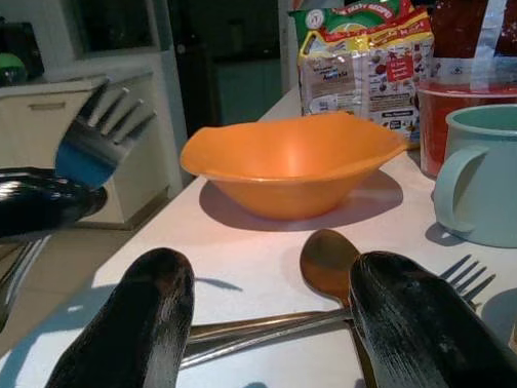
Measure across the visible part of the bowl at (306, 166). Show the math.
Physical span ≈ 12.9 cm
Opposite edges: (208, 178), (392, 157)
Span in the image = √((392 - 208)² + (178 - 157)²) = 185 px
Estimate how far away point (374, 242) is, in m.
0.295
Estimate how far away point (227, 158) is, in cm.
40.1
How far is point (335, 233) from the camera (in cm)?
29.1
